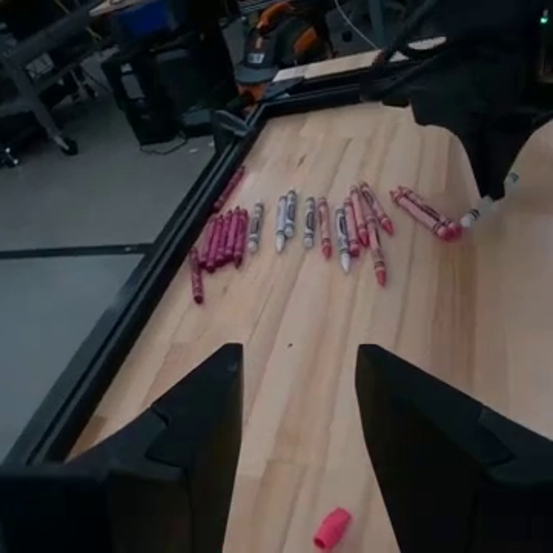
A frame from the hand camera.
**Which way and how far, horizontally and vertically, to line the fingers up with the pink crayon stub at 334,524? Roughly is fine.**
3cm to the right / 16cm down

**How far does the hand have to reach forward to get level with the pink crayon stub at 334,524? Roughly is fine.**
11cm

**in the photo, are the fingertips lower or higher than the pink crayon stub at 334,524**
higher

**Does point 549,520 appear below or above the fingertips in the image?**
below

